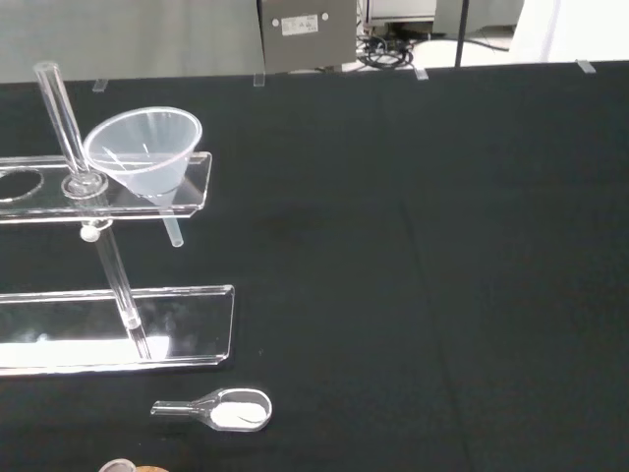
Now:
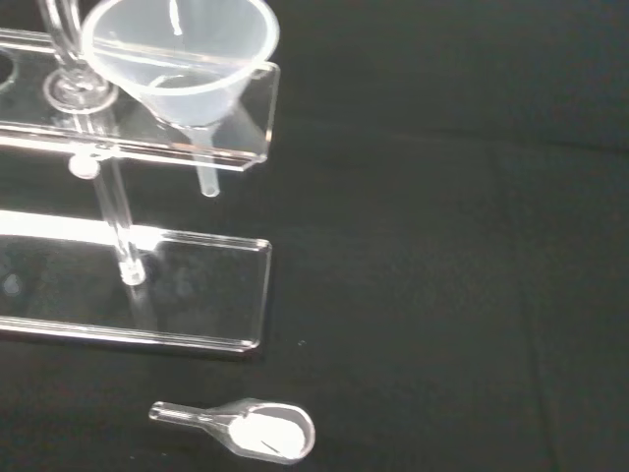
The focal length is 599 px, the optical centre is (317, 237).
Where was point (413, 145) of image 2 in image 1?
[338, 205]
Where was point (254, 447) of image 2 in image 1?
[229, 424]
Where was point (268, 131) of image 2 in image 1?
[205, 190]
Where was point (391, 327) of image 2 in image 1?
[328, 333]
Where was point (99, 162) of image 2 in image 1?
[100, 231]
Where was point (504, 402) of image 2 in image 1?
[415, 373]
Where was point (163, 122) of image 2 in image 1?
[138, 196]
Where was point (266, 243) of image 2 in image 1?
[231, 287]
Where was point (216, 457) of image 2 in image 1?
[203, 436]
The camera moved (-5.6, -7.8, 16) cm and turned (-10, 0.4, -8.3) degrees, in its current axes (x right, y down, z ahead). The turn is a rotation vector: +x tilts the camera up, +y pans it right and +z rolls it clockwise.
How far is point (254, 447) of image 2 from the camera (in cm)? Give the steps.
In image 1: (229, 424)
Lens distortion: small
Without the rotation = (229, 424) rotated by (10, -0.4, 8.3) degrees = (210, 300)
Parallax in y = 300 - 447 = -147 px
Pixels from centre = 300 - 237 = 63 px
Depth = (focal length · move down - pixels from centre · move ahead) / parallax = (599 · (-7.8) - 63 · 16) / (-147) = (-4672.2 - 1008) / (-147) = -5680.2 / (-147) = 38.6 cm
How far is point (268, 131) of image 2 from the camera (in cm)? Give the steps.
In image 1: (205, 190)
Lens distortion: small
Without the rotation = (205, 190) rotated by (10, -0.4, 8.3) degrees = (213, 66)
Parallax in y = 66 - 131 = -65 px
Pixels from centre = 66 - 237 = -171 px
Depth = (focal length · move down - pixels from centre · move ahead) / parallax = (599 · (-7.8) - (-171) · 16) / (-65) = (-4672.2 - (-2736)) / (-65) = -1936.2 / (-65) = 29.8 cm
